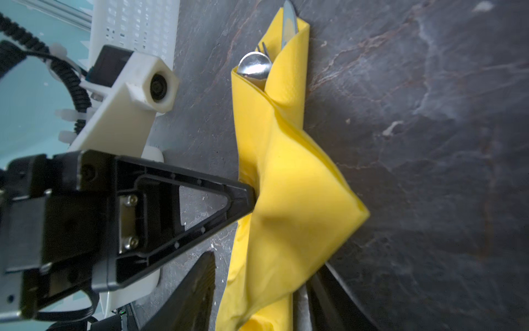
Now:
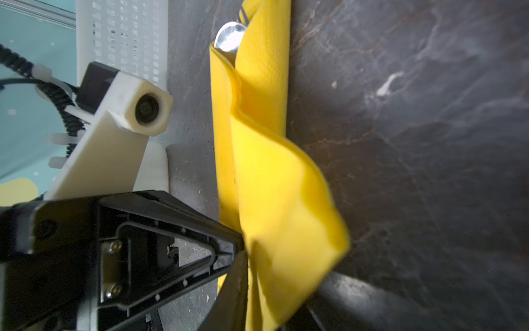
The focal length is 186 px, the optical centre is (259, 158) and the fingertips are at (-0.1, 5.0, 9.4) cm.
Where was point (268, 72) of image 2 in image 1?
[293, 93]
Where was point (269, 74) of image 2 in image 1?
[293, 94]
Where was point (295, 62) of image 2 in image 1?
[313, 97]
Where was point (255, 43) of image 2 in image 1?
[284, 68]
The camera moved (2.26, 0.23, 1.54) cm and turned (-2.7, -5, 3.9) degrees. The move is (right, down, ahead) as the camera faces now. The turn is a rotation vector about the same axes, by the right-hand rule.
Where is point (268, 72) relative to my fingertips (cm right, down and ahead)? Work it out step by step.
Match in image 1: (293, 93)
Lens distortion: small
Corrected for the turn = (293, 93) rotated by (2.7, 5, -3.9) degrees = (306, 79)
Shift in x = 306 - 268 = 38 px
Pixels from centre = 306 - 259 = 47 px
Depth = (focal length * move right - pixels from centre * move ahead) / shift = (186 * 2.26 - 47 * 1.54) / 38 = (420.36 - 72.38) / 38 = 347.98 / 38 = 9.2 cm
Right of the camera ≈ 0.4 cm
Down from the camera ≈ -3.9 cm
Offset = (right, down, depth) - fingertips = (0.4, -3.9, 9.2) - (-0.1, 5.0, 9.4) = (0.5, -8.9, -0.2) cm
Between the fingers? no
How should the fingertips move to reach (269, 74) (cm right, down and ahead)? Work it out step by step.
Match in image 1: (293, 94)
Lens distortion: small
Corrected for the turn = (293, 94) rotated by (2.7, 5, -3.9) degrees = (306, 80)
Shift in x = 306 - 269 = 37 px
Pixels from centre = 306 - 259 = 47 px
Depth = (focal length * move right - pixels from centre * move ahead) / shift = (186 * 2.26 - 47 * 1.54) / 37 = (420.36 - 72.38) / 37 = 347.98 / 37 = 9.4 cm
Right of the camera ≈ 0.5 cm
Down from the camera ≈ -4.0 cm
Offset = (right, down, depth) - fingertips = (0.5, -4.0, 9.4) - (-0.1, 5.0, 9.4) = (0.6, -9.0, 0.0) cm
Between the fingers? no
